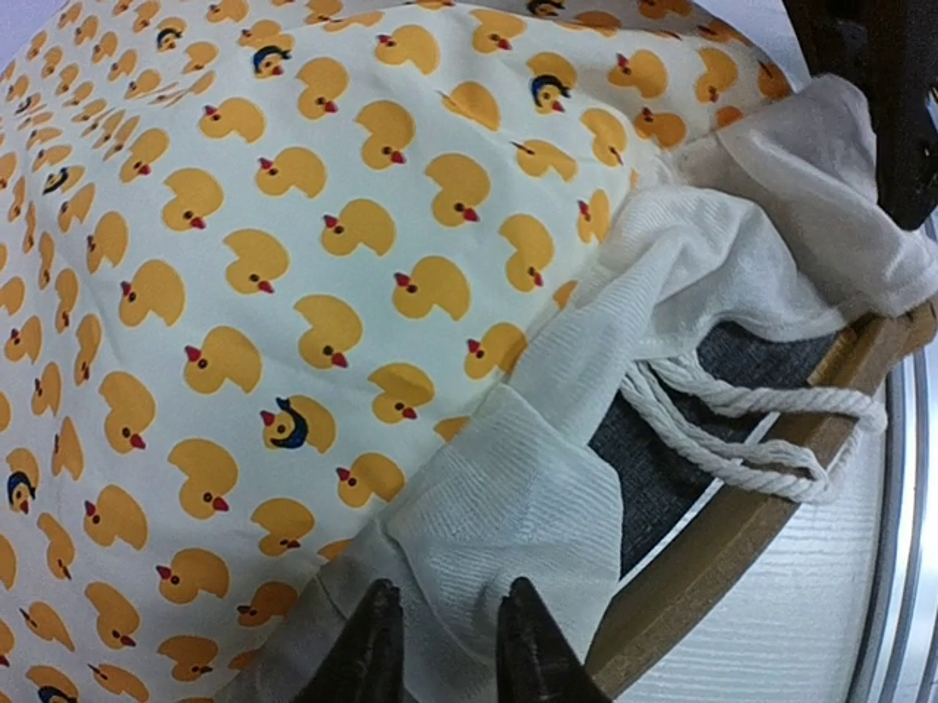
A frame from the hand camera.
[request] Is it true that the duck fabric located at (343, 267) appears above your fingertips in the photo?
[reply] yes
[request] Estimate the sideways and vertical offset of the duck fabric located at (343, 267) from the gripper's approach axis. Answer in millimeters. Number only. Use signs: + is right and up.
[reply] -24, 56
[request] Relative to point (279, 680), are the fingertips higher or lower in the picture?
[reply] higher
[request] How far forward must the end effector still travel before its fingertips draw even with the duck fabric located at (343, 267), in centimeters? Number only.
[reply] 4.3
